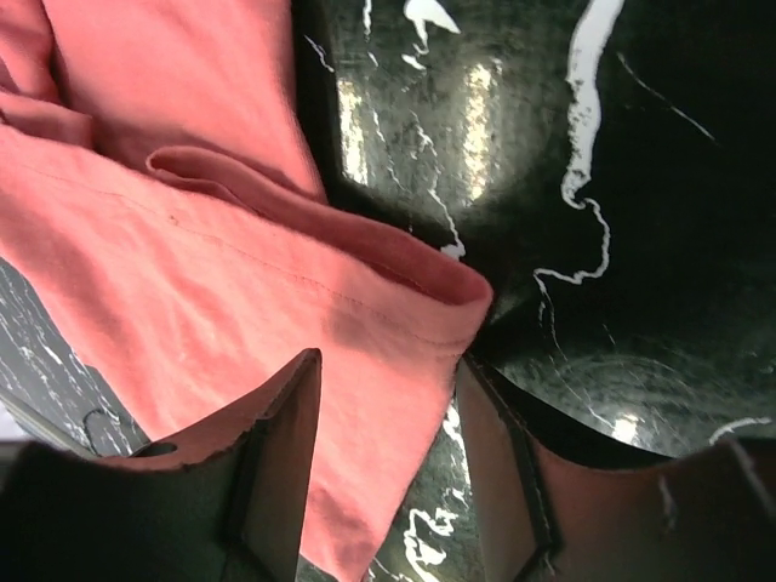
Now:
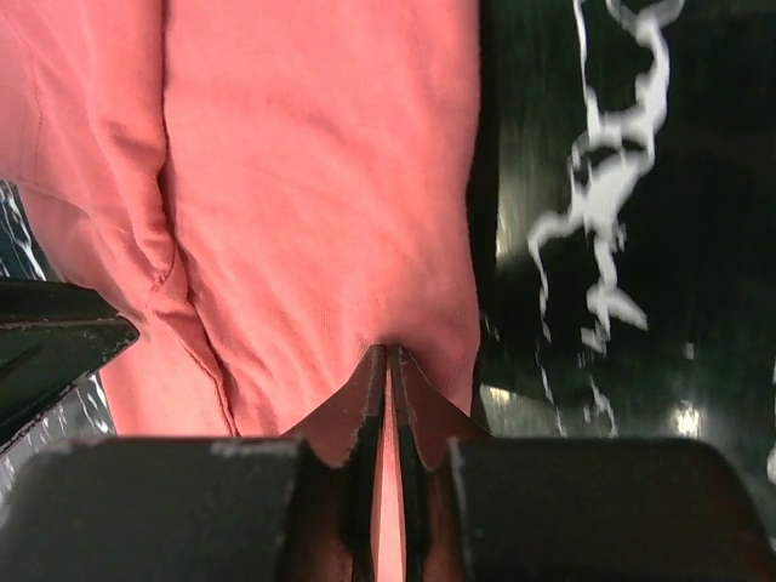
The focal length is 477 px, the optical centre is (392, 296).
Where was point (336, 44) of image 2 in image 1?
out of view
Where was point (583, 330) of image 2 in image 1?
[405, 48]
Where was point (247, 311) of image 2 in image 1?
[110, 69]
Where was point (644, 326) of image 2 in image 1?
[455, 30]
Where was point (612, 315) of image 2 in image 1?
[428, 21]
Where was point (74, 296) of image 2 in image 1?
out of view
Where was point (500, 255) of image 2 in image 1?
out of view
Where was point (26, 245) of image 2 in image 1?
out of view
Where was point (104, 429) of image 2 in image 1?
hidden
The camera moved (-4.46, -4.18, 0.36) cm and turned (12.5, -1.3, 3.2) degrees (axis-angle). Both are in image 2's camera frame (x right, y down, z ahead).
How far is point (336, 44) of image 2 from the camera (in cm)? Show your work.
In image 1: out of view, so can't triangulate
Depth ≈ 12.4 cm
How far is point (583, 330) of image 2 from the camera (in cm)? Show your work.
In image 1: (405, 48)
Lens distortion: small
Corrected for the turn = (405, 48) rotated by (-12.5, 1.3, -3.2) degrees = (404, 168)
Shift in x = 404 - 583 = -179 px
Pixels from centre = 404 - 392 = 12 px
Depth = (focal length × move right - pixels from centre × move ahead) / shift = (477 × (-4.46) - 12 × 0.36) / (-179) = (-2127.42 - 4.32) / (-179) = -2131.74 / (-179) = 11.9 cm
